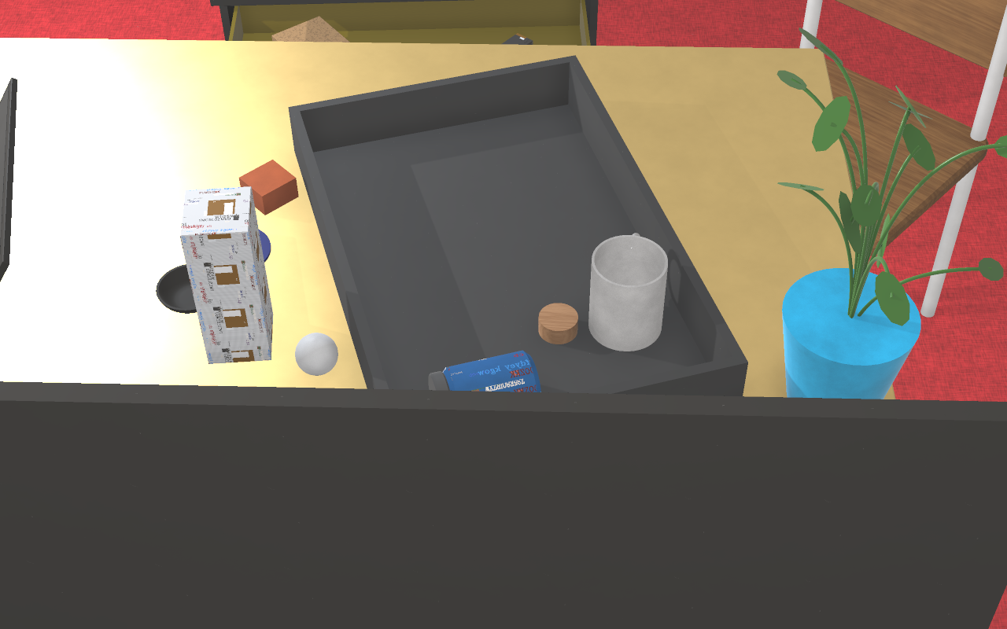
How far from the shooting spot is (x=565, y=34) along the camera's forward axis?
324.6 centimetres

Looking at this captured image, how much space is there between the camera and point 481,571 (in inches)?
50.91

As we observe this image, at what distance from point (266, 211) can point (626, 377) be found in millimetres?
534

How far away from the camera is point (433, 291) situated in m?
1.778

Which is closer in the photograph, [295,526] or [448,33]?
[295,526]

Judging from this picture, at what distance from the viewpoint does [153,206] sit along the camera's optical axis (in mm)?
1897

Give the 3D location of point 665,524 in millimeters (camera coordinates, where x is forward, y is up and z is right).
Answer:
(1235, -179, 137)

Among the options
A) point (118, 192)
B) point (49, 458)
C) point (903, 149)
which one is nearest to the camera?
point (49, 458)

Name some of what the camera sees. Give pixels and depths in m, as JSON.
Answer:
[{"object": "cylinder", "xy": [558, 323], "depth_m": 1.706}, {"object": "block", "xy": [271, 186], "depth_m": 1.873}]

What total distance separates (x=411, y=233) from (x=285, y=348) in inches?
9.56

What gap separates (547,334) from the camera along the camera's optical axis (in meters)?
1.708

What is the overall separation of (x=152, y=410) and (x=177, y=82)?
40.85 inches

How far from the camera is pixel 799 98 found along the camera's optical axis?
2049mm

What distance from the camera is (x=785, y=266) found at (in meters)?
1.808

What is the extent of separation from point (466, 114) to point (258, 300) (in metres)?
0.503

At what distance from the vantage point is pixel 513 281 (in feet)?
5.871

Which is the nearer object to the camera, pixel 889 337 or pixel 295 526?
pixel 295 526

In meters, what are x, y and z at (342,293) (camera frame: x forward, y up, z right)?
(1.721, 0.025, -0.191)
